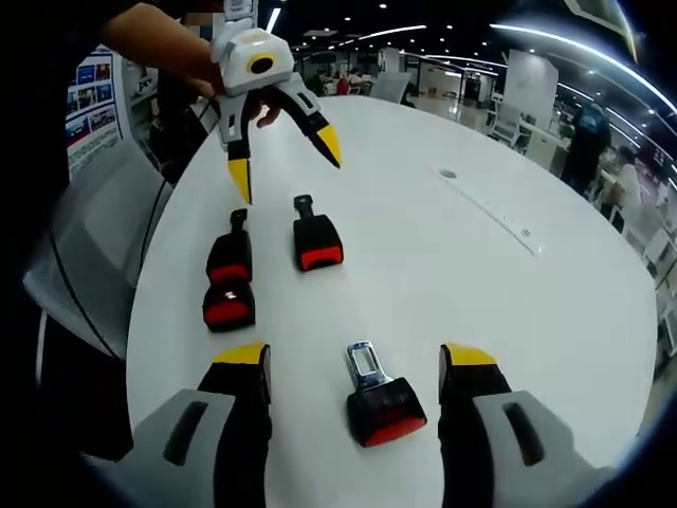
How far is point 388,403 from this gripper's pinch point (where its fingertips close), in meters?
0.051

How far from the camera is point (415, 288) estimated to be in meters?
0.235

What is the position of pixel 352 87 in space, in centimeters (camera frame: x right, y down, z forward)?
(15.0, -339.7, 378.0)

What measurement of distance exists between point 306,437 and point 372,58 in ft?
21.722

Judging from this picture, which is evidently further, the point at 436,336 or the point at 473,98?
the point at 473,98

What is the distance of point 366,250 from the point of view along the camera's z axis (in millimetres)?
277

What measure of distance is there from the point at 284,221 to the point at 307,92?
18.2 cm

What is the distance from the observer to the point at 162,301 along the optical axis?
0.210 metres

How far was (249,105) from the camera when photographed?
0.197 metres

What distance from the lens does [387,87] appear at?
1.277 meters

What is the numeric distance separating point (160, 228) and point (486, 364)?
0.490 meters

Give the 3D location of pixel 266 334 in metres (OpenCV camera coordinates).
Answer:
(-0.076, 0.081, 0.194)

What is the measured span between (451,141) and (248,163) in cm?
69.4

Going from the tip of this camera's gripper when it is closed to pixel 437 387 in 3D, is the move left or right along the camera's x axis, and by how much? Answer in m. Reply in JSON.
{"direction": "right", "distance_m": 0.075}

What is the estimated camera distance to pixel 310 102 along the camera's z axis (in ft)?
0.676

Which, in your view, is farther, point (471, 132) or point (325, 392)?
point (471, 132)

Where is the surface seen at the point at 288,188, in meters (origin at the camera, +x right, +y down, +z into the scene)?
(-0.104, -0.112, 0.388)

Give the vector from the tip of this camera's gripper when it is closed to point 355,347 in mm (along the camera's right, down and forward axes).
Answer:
(5, 21, 52)

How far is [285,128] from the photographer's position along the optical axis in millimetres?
742

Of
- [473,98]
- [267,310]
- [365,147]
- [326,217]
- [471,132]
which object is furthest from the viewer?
[473,98]

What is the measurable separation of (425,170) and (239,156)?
0.386 meters

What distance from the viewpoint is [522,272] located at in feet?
0.806

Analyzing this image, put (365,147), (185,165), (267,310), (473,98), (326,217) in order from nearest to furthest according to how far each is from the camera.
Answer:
(267,310), (326,217), (365,147), (185,165), (473,98)

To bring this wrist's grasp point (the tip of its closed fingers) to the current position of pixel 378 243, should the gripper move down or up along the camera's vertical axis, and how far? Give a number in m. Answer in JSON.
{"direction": "up", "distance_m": 0.070}

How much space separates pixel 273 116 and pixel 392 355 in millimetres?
308

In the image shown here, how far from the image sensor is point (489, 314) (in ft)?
0.670

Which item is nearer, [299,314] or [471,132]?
[299,314]
